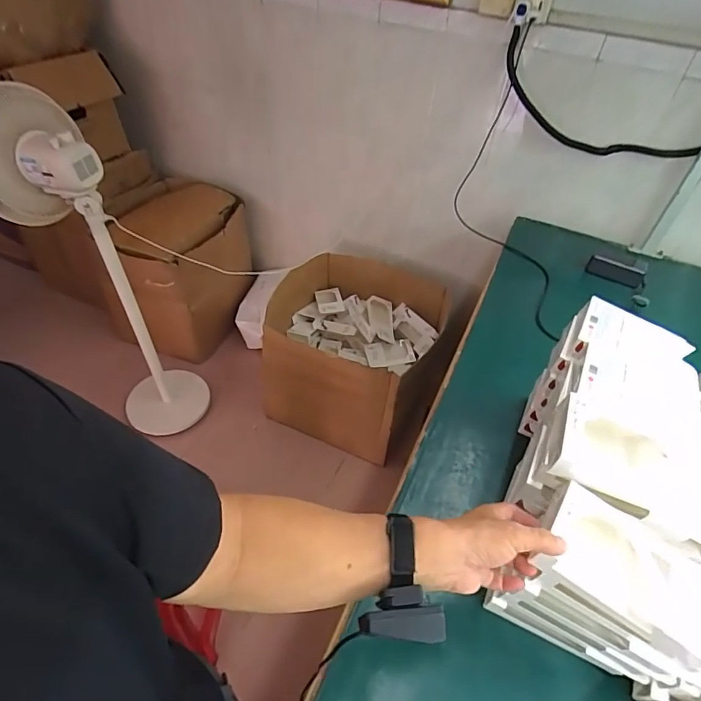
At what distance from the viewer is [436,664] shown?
56.5 centimetres

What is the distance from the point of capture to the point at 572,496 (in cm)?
50.0

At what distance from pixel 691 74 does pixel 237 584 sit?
1509 millimetres

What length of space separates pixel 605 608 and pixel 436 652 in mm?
223

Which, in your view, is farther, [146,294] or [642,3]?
[146,294]

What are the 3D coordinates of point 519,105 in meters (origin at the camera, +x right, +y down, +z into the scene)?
(0.456, -0.661, 1.242)

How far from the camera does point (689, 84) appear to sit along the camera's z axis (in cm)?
116.8

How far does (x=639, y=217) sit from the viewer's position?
52.57 inches

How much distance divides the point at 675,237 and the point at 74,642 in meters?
1.537

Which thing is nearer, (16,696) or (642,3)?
(16,696)

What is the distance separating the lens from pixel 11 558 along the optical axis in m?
0.187

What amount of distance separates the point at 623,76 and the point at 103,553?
154.4 centimetres

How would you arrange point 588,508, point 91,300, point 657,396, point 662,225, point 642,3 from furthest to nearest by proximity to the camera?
1. point 91,300
2. point 662,225
3. point 642,3
4. point 657,396
5. point 588,508

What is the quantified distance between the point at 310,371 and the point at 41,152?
843mm

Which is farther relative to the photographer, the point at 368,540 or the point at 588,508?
the point at 588,508

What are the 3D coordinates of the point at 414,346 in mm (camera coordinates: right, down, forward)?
(236, -15, 1698)

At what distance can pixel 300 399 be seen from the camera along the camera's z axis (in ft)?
5.035

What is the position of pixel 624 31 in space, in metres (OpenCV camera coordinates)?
(0.676, -0.786, 1.132)

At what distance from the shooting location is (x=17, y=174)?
105.6cm

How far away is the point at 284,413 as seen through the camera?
5.351ft

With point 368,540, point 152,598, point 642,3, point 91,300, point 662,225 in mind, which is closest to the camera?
point 152,598

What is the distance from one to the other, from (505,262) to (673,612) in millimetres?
945

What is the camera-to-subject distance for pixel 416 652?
57.3cm
